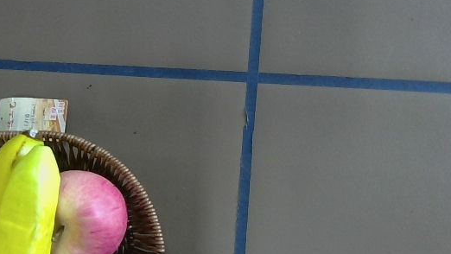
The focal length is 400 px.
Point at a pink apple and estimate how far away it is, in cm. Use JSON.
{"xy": [92, 214], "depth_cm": 30.8}
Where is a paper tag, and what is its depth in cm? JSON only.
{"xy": [21, 113], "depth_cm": 39.4}
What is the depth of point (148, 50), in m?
0.39
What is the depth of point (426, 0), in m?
0.36
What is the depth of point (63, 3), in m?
0.40
